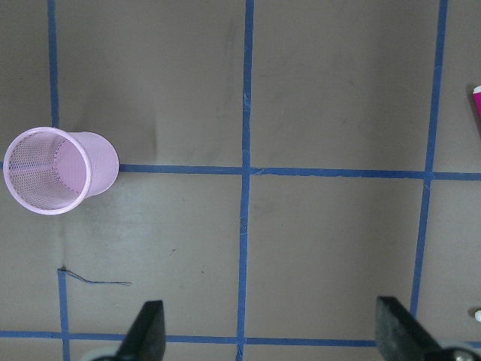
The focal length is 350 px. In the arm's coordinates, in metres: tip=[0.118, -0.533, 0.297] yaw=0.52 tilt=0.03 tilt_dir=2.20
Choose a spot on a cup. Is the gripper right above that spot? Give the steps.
Cup: pixel (56, 169)
Spot straight below the gripper: (252, 206)
Offset right in the image ≈ -0.250 m
Offset up in the image ≈ 0.056 m
Image right, in the arm's axes = (cos(yaw), sin(yaw)) = (cos(0.52), sin(0.52)) = (0.868, 0.497)
Image up, in the arm's axes = (-sin(yaw), cos(yaw)) = (-0.497, 0.868)
Move = offset right × image right + offset up × image up = -0.250 × (0.868, 0.497) + 0.056 × (-0.497, 0.868) = (-0.245, -0.076) m
Target = tip + move = (0.118, -0.533) + (-0.245, -0.076) = (-0.127, -0.609) m
Distance to move = √((-0.245)² + (-0.076)²) = 0.257 m
Lined up (within 0.02 m)? 0.257 ≥ 0.02, so no
